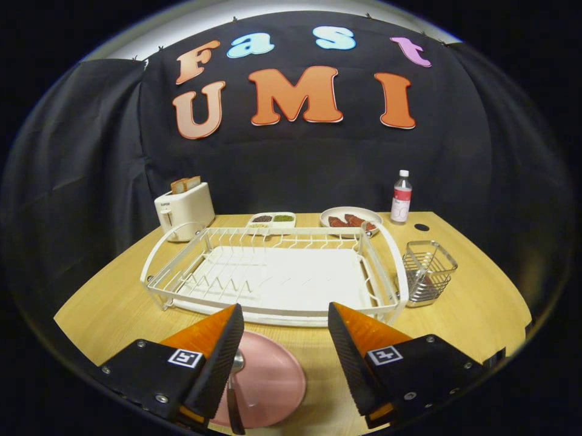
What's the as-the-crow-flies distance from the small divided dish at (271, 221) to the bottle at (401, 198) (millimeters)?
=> 433 mm
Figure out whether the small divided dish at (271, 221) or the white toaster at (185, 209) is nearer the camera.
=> The white toaster
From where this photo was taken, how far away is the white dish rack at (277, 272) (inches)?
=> 15.5 in
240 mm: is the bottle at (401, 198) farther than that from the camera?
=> Yes
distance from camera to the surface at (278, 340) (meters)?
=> 0.232 m
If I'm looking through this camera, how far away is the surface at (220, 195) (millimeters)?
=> 853 mm
